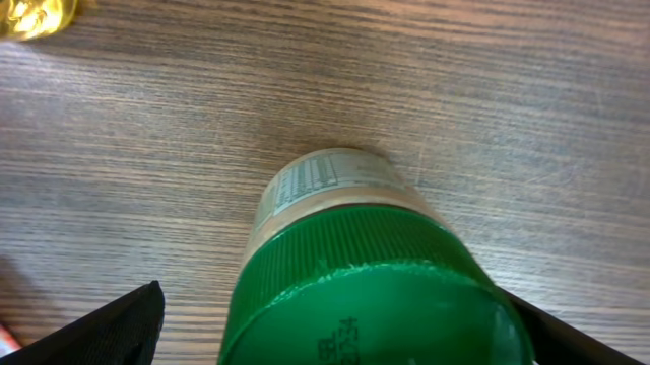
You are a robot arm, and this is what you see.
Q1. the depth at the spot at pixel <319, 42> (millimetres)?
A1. 121 mm

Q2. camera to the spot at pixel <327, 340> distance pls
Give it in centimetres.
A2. 6.0 cm

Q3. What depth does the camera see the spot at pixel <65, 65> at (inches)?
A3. 4.7 in

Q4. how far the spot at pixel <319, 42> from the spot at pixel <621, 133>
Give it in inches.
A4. 5.3 in

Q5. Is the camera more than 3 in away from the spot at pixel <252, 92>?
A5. yes

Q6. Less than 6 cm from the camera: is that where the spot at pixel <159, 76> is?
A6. no

